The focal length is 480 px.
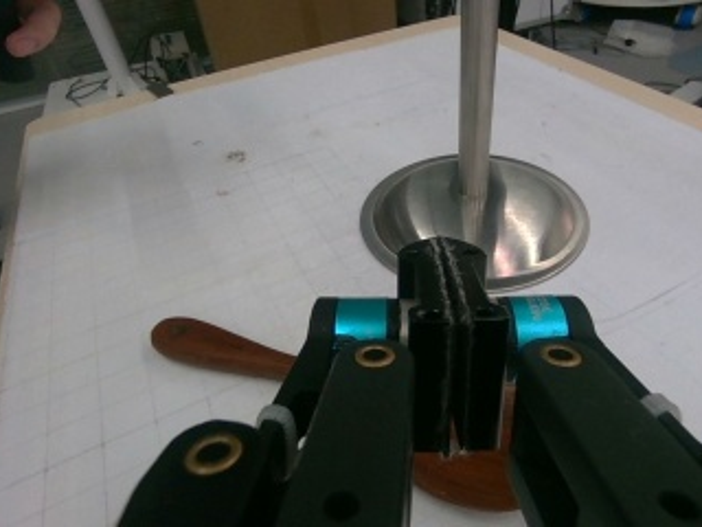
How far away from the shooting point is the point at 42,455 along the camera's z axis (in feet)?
0.737

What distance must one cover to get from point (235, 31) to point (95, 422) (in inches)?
70.61

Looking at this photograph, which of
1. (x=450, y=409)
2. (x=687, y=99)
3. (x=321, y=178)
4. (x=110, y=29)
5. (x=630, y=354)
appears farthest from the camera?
(x=110, y=29)

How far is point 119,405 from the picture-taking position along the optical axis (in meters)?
0.239

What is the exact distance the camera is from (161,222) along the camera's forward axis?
35.2 cm

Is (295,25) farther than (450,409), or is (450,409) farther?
(295,25)

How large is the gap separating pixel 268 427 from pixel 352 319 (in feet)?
0.087

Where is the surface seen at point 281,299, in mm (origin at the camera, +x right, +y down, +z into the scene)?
(-39, 21, 278)

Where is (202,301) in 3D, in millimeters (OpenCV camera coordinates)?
(-86, 22, 286)

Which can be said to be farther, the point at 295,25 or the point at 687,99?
the point at 295,25

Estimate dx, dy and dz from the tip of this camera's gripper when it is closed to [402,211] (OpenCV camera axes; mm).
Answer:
(18, -41, 210)

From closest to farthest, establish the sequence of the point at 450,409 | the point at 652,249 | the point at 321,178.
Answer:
the point at 450,409 → the point at 652,249 → the point at 321,178

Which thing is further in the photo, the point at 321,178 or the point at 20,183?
the point at 20,183

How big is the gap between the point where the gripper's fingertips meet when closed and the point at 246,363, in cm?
14.4

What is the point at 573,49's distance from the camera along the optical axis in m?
2.205

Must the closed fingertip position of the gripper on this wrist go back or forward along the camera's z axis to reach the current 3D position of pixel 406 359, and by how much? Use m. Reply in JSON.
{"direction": "back", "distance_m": 0.044}

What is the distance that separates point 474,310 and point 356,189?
28.6 centimetres

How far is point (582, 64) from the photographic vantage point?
503 millimetres

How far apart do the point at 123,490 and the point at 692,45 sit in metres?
2.761

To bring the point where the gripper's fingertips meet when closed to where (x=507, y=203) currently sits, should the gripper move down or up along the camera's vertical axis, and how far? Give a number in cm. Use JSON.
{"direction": "up", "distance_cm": 4.6}

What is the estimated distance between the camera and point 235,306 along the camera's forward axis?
0.279 m

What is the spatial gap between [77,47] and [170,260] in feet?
8.628

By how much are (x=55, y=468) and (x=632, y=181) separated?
37.3cm

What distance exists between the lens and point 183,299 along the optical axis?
28.9cm

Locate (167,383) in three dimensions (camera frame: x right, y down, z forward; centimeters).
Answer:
(-9.1, 6.0, 24.5)

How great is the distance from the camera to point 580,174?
0.333 meters

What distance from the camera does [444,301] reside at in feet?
0.259
